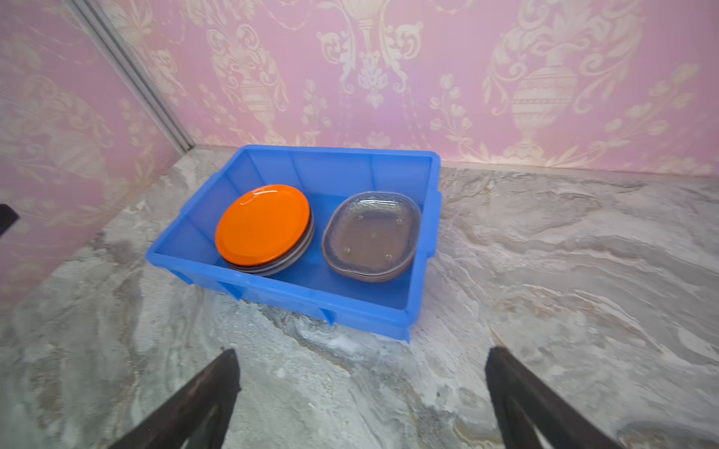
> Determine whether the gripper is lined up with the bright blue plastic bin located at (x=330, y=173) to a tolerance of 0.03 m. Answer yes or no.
no
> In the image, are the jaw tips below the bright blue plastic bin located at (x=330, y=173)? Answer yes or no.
yes
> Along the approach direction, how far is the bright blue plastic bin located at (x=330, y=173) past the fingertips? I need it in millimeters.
368 mm
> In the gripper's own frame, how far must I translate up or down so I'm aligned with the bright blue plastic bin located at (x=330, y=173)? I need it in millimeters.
down 42 mm
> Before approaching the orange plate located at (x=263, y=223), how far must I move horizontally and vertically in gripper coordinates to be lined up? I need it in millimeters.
left 170 mm, down 112 mm
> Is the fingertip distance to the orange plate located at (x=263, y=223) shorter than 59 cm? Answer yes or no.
yes
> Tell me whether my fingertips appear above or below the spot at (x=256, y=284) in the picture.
below
